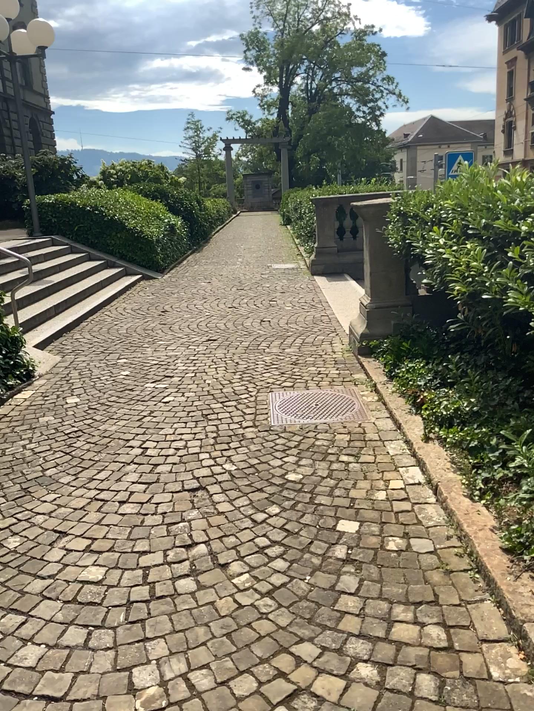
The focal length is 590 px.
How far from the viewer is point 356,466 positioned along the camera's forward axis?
338 centimetres

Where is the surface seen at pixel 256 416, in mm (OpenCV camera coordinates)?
(-71, 495, 4242)

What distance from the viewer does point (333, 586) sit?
2.35 m

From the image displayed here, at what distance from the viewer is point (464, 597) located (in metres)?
2.22

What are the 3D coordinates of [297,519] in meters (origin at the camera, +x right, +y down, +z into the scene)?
(0.15, 0.83, 2.86)

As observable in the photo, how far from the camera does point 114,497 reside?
313 cm

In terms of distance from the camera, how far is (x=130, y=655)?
2029 millimetres

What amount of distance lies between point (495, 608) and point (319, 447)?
1636 mm

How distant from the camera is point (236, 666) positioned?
197 cm

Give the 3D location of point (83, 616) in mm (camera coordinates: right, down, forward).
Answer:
(-689, 1017, 2232)

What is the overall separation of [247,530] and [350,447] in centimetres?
108

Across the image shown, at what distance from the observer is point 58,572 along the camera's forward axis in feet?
8.23

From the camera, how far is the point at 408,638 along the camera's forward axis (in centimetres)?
205

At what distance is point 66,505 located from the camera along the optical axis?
306 centimetres

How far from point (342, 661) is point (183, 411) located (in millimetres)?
2695

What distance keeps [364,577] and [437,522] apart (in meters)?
0.54

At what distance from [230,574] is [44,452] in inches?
72.7
